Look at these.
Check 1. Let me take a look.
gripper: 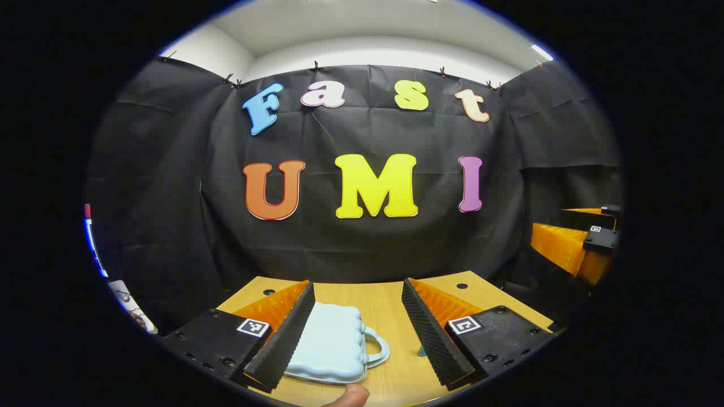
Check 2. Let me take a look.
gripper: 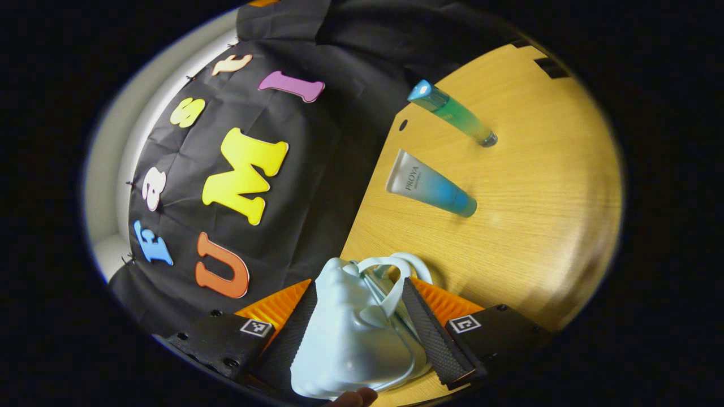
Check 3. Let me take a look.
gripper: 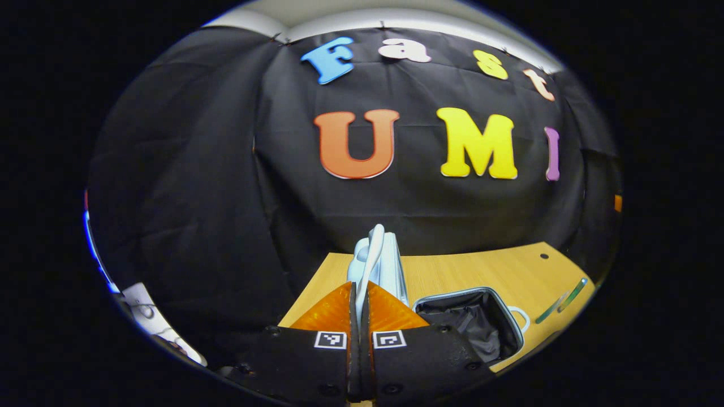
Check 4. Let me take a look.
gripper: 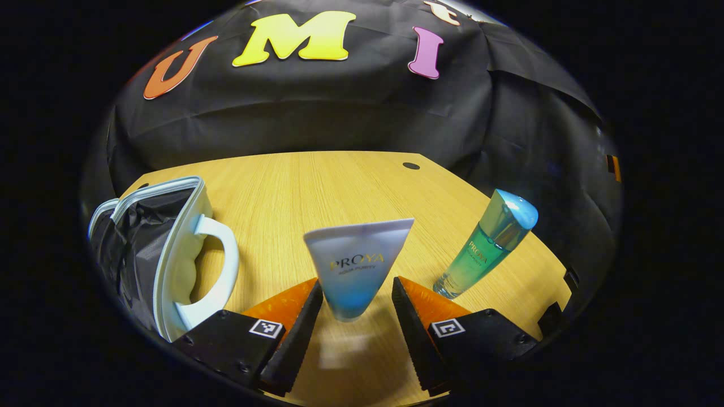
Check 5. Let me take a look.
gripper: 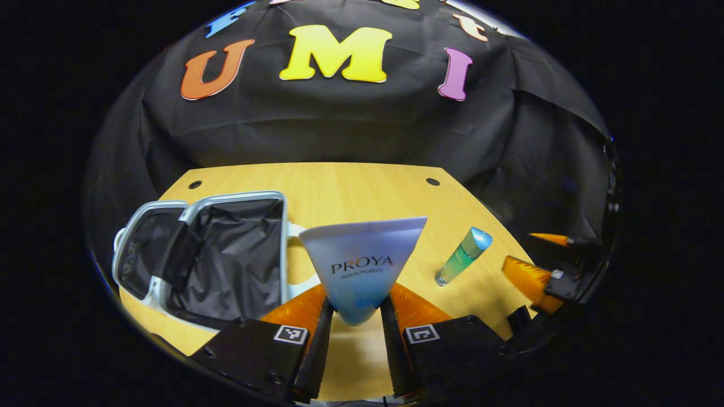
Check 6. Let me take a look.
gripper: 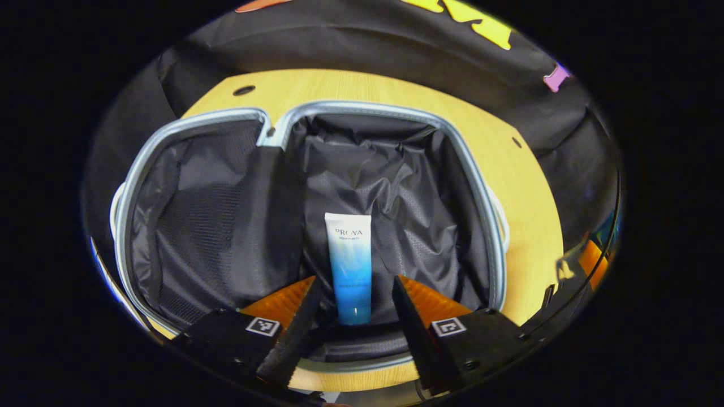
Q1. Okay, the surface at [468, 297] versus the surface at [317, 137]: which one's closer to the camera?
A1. The surface at [468, 297]

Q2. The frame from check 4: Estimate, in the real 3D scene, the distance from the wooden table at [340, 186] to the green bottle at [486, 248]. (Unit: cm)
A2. 28.3 centimetres

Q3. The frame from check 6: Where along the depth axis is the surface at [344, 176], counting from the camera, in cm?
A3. 21.1 centimetres

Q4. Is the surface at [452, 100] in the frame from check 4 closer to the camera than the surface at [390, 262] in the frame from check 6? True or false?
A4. False

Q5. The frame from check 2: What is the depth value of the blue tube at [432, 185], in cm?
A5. 17.9 centimetres

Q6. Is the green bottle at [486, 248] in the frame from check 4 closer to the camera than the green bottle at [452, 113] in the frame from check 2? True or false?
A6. True

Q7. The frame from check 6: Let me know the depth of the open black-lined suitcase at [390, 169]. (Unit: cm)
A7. 22.9 centimetres

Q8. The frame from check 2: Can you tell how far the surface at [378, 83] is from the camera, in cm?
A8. 63.5 centimetres

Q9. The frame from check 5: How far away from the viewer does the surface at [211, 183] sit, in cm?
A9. 43.6 centimetres

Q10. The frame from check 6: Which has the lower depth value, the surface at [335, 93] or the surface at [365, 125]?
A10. The surface at [365, 125]

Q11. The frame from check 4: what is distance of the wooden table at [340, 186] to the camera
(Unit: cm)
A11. 34.5 centimetres

